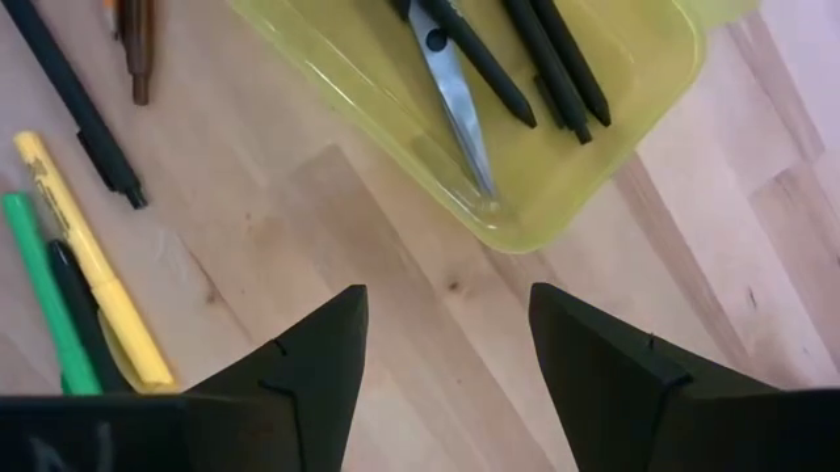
Query: Is the straight-line distance from the robot's fingertips to the scissors @ (436, 20) more than 4 in? Yes or no?
Result: Yes
Query: In terms of the image's left and right, which way does the yellow marker @ (106, 286) go to reach the scissors @ (436, 20)?
Result: right
Query: To get to the black pen @ (76, 295) in this view, which way must the scissors @ (436, 20) slide, left or right?
Result: left
Query: Can you tell me whether moving the gripper 2 in forward would bring its fingertips beyond the black pen @ (76, 295)? Yes or no?
Result: No
Query: In the image, going from the yellow marker @ (106, 286) to the scissors @ (436, 20), is the direction up or down?
Result: up
